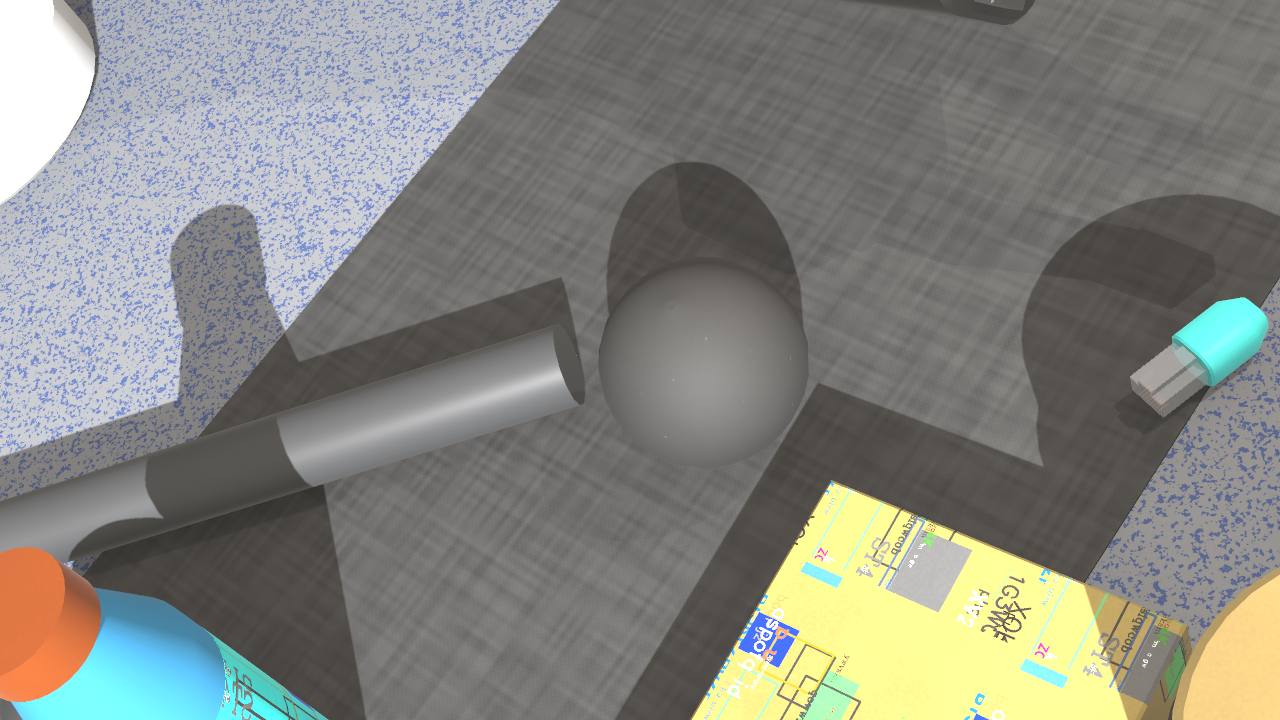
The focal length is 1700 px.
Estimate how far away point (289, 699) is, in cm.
42.6
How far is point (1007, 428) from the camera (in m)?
0.450
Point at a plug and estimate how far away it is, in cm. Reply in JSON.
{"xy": [1201, 354], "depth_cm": 42.8}
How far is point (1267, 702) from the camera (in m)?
0.283
